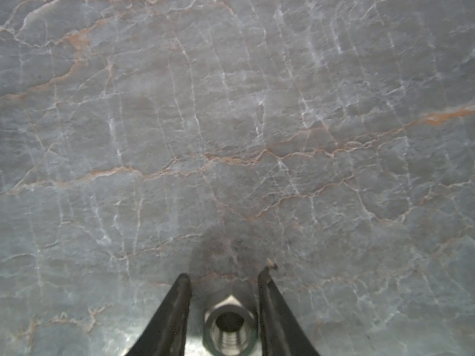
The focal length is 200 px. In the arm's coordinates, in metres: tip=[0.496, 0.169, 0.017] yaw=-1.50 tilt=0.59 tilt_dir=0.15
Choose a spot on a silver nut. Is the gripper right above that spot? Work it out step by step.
Silver nut: at (230, 327)
Going straight down, the gripper lands at: (221, 286)
Error right in the image ≈ 0.005 m
Error up in the image ≈ -0.017 m
Image right, in the arm's axes = (cos(yaw), sin(yaw)) = (cos(-1.50), sin(-1.50)) = (0.071, -0.997)
Image up, in the arm's axes = (-sin(yaw), cos(yaw)) = (0.997, 0.071)
Move = error right × image right + error up × image up = 0.005 × (0.071, -0.997) + (-0.017) × (0.997, 0.071) = (-0.017, -0.006) m
Goal = tip + move = (0.496, 0.169) + (-0.017, -0.006) = (0.479, 0.163) m
Length of the move = √((-0.017)² + (-0.006)²) = 0.018 m
Lined up (within 0.02 m)? 0.018 < 0.02, so yes
